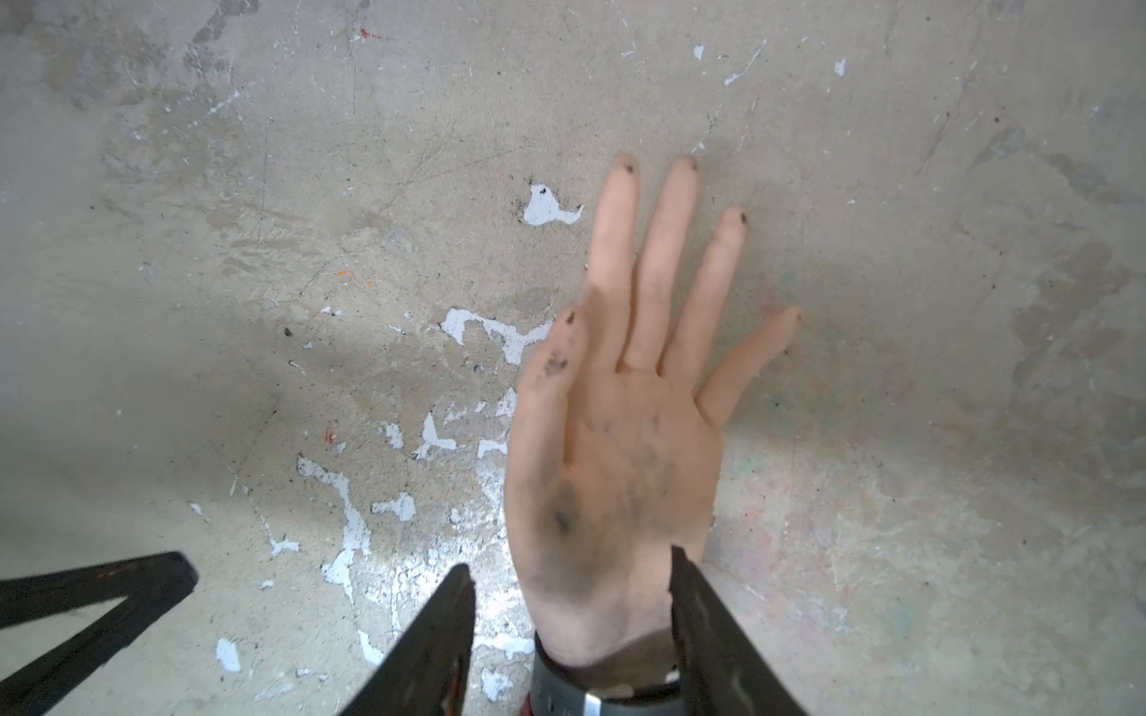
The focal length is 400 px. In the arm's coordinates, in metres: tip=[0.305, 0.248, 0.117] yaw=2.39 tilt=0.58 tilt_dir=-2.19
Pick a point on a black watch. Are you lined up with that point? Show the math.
Black watch: at (547, 684)
Going straight down, the gripper lands at: (580, 541)
Gap right in the picture ≈ -0.012 m
Gap up in the picture ≈ -0.048 m
Picture right, in the arm's axes = (cos(yaw), sin(yaw)) = (cos(2.39), sin(2.39)) = (-0.731, 0.683)
Picture up, in the arm's axes = (-sin(yaw), cos(yaw)) = (-0.683, -0.731)
Move = gap right × picture right + gap up × picture up = -0.012 × (-0.731, 0.683) + (-0.048) × (-0.683, -0.731) = (0.042, 0.027) m
Target = tip + move = (0.305, 0.248) + (0.042, 0.027) = (0.347, 0.275) m
Length of the move = √(0.042² + 0.027²) = 0.050 m
Lined up (within 0.02 m)? 0.050 ≥ 0.02, so no
